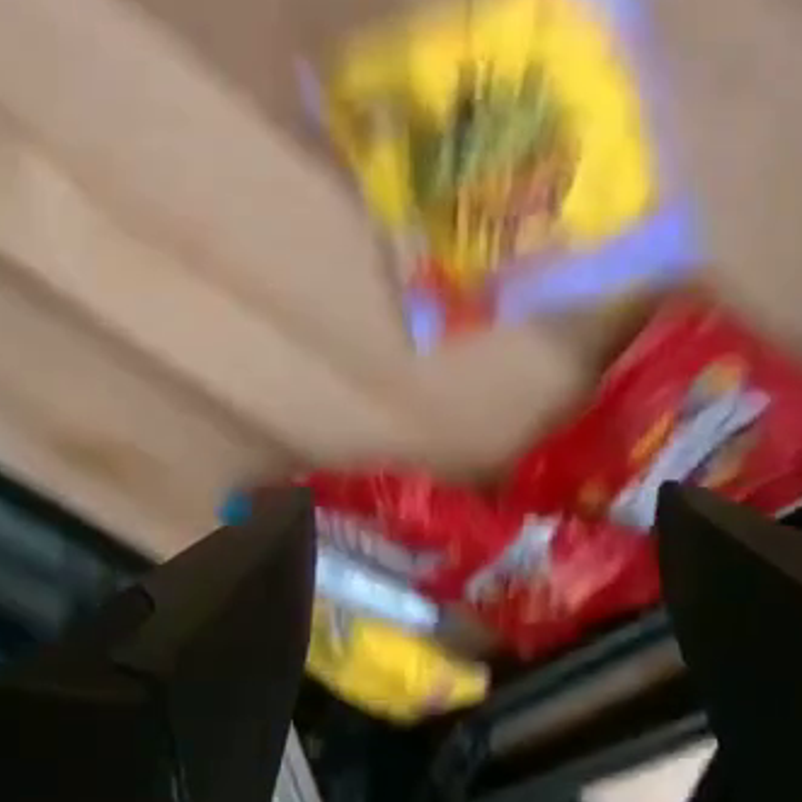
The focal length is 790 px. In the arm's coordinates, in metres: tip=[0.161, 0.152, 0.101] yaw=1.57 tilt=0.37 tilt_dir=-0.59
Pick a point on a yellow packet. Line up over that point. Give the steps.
Yellow packet: at (495, 151)
Where the gripper would land: (557, 197)
Error right in the picture ≈ -0.015 m
Error up in the picture ≈ 0.011 m
Picture right, in the arm's axes = (cos(yaw), sin(yaw)) = (cos(1.57), sin(1.57)) = (0.001, 1.000)
Picture up, in the arm's axes = (-sin(yaw), cos(yaw)) = (-1.000, 0.001)
Move = error right * picture right + error up * picture up = -0.015 * (0.001, 1.000) + 0.011 * (-1.000, 0.001) = (-0.011, -0.015) m
New position = tip + move = (0.161, 0.152) + (-0.011, -0.015) = (0.150, 0.137) m
Length of the move = sqrt((-0.011)^2 + (-0.015)^2) = 0.019 m
Lined up already (within 0.02 m)? 0.019 < 0.02, so yes
